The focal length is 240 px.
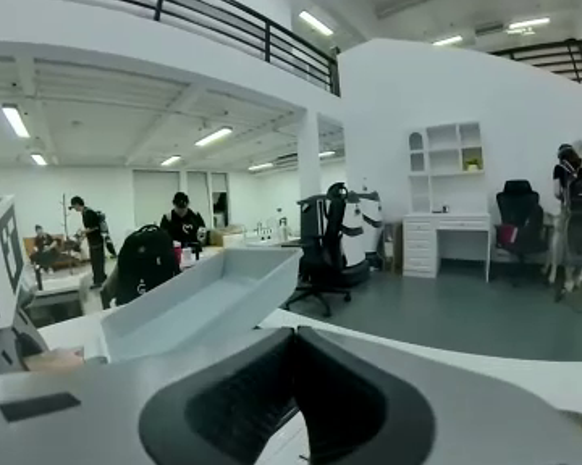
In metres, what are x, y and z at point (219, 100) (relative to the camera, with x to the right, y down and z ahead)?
(-1.085, -1.932, 3.242)

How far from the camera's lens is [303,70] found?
130.48 inches

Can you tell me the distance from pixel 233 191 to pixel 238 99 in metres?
3.169

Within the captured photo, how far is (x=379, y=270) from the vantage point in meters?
3.060

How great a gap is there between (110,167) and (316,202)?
5.362 metres

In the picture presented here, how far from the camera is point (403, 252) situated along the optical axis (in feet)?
9.690

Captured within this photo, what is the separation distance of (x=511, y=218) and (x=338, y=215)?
2.073m

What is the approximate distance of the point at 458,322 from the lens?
1.670 meters

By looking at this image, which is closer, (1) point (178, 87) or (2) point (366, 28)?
(1) point (178, 87)

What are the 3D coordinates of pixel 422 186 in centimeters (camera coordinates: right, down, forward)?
(172.0, -58.2, 289.6)

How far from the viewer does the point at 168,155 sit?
4991mm

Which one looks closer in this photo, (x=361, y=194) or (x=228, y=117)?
(x=361, y=194)

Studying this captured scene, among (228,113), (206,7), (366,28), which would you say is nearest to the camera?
(206,7)

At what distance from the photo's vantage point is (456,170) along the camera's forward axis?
2.564 m

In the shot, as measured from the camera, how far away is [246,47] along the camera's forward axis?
2.712 metres

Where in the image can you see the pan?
[196, 293]

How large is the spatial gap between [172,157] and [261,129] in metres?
2.184

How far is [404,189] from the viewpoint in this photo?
121.84 inches
